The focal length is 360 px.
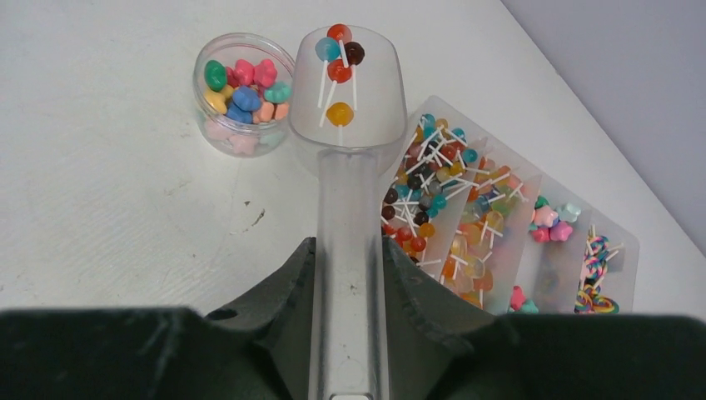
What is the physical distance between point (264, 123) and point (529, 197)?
272 mm

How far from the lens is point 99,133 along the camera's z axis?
28.3 centimetres

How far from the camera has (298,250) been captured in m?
0.13

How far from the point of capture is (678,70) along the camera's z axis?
425 mm

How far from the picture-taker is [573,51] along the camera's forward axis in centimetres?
49.2

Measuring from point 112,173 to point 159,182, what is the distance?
3.4 cm

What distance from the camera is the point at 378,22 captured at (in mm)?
425

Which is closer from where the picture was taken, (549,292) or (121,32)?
(121,32)

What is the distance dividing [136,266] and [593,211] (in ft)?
1.45

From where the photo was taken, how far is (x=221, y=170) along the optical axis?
0.31 meters

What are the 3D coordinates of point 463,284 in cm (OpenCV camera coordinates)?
(10.2, 7.5, 33.4)

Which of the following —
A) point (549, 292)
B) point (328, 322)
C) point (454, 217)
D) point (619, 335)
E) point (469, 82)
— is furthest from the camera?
point (469, 82)

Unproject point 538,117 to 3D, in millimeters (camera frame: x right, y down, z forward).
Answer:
(250, -117, 483)

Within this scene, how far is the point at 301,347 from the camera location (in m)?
0.09

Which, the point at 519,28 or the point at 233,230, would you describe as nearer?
the point at 233,230

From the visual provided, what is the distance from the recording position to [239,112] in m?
0.30

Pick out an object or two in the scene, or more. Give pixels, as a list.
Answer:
- clear plastic scoop (343, 167)

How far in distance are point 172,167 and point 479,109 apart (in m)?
0.35
